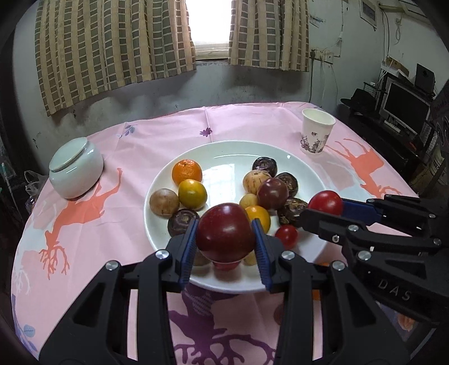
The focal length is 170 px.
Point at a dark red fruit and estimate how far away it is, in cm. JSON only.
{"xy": [226, 232], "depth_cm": 9.4}
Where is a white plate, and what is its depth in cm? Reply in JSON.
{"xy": [281, 153], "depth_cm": 28.9}
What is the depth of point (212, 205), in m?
0.24
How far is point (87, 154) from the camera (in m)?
0.26
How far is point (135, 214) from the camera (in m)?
0.23
